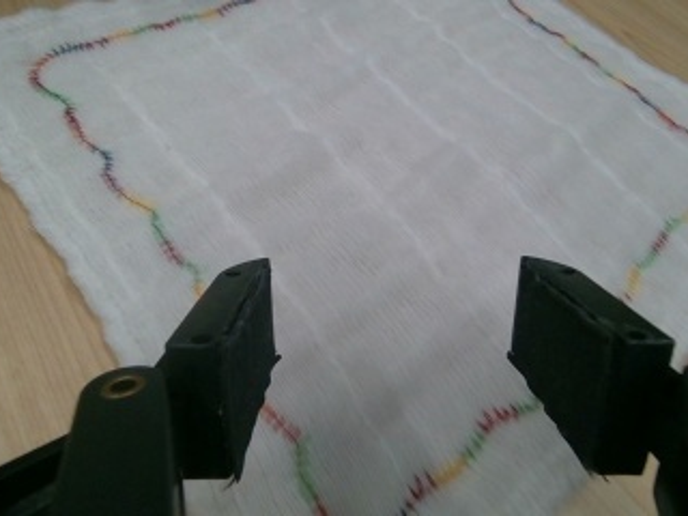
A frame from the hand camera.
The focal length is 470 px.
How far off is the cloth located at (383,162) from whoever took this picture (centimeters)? About 19.0 centimeters.
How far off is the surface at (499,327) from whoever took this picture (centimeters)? About 15.7 centimeters.
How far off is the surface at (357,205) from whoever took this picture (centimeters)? About 17.7 centimeters.
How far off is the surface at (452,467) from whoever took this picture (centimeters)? About 13.3 centimeters.
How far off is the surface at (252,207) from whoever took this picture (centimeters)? About 17.2 centimeters.
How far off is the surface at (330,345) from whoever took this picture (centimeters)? About 14.8 centimeters.
